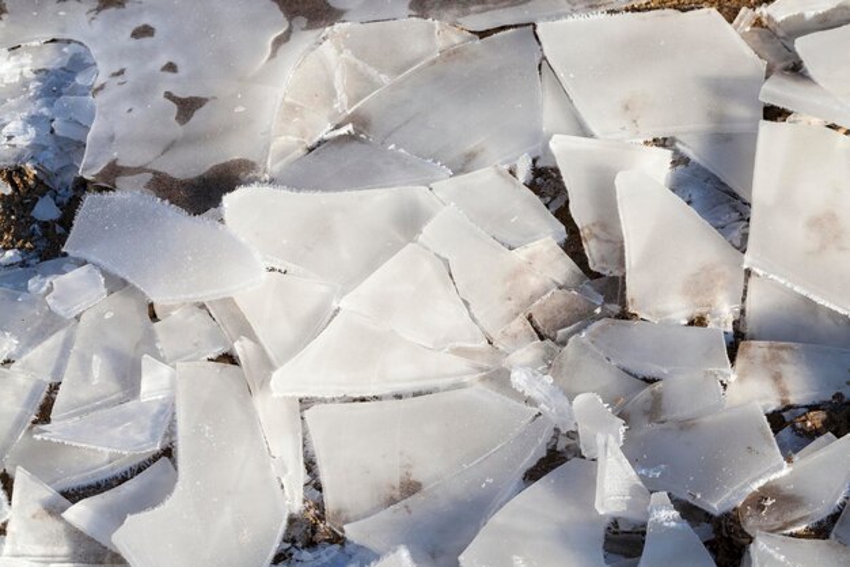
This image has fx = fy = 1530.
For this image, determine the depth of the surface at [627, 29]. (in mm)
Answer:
1546 mm
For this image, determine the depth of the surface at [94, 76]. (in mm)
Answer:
1601 mm
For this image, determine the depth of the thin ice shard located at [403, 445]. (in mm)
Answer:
1386 mm
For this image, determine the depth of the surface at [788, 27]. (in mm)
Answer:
1568 mm
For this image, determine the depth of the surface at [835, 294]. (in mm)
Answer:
1398 mm
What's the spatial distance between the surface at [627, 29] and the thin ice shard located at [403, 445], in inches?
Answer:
19.2 in
